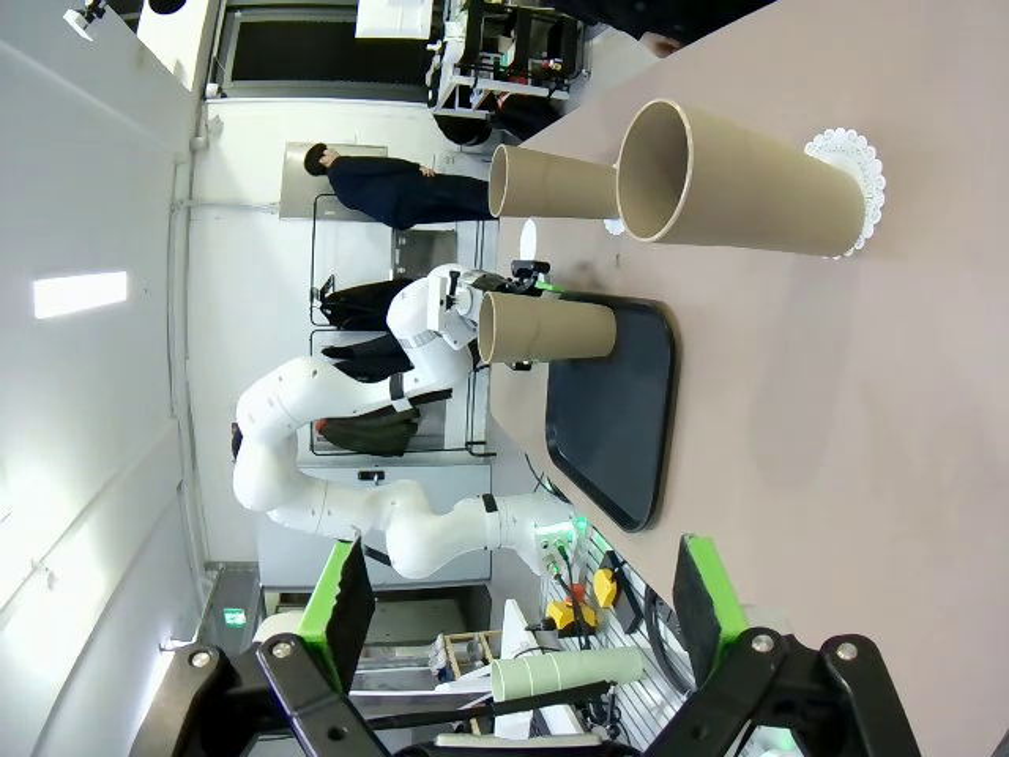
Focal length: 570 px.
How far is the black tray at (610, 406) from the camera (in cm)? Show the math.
True size ≈ 26.6 cm
Edges: (598, 505), (621, 298)
Size in the image = √((621 - 598)² + (505 - 298)²) = 208 px
Depth = focal length × true size / size in the image = 570 × 26.6 / 208 = 72.9 cm
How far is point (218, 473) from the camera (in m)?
4.358
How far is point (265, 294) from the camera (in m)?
4.071
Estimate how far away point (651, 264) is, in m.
0.610
